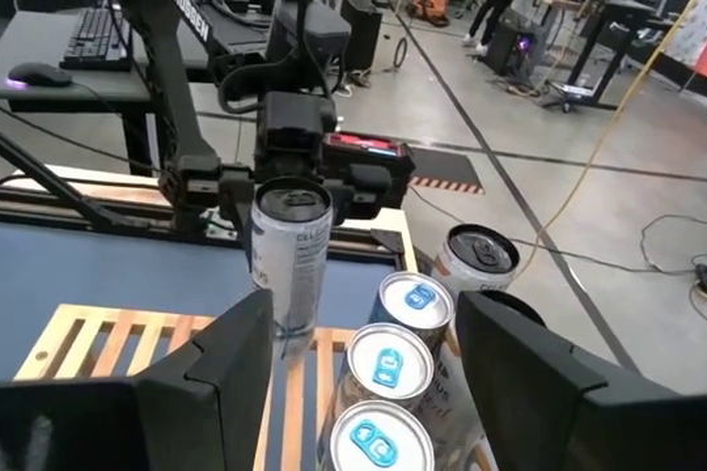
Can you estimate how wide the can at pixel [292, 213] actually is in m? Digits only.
0.056

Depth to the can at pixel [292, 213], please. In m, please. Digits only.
0.296

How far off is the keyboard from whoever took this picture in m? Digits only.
1.042

